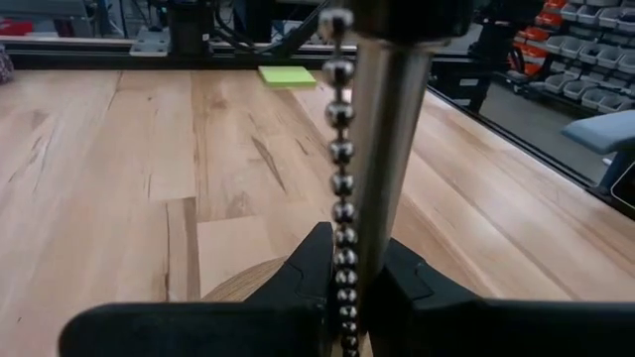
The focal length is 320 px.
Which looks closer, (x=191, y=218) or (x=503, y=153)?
(x=191, y=218)

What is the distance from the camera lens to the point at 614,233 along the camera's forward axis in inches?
10.25

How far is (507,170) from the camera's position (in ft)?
1.026

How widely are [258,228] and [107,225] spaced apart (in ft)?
0.309

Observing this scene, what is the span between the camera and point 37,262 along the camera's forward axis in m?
0.171

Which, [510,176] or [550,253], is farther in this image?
[510,176]

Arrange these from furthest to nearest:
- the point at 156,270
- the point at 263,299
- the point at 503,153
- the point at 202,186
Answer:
the point at 503,153
the point at 202,186
the point at 156,270
the point at 263,299

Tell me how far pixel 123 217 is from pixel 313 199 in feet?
0.428

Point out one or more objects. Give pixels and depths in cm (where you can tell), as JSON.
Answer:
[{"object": "metal rod", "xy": [382, 238], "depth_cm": 7.0}, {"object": "bead chain", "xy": [340, 198]}]

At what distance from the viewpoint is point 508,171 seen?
311 mm

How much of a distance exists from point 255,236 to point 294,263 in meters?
0.150

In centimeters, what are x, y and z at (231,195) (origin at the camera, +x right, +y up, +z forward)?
(-6.7, -1.2, 24.4)

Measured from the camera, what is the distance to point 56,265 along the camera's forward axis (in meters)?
0.172

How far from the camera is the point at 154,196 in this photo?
0.767 feet

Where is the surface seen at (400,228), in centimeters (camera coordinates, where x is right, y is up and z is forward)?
(5.7, -3.4, 23.0)

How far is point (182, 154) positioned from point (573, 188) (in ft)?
1.198

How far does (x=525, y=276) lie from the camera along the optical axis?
211 millimetres

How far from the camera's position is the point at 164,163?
0.865 feet
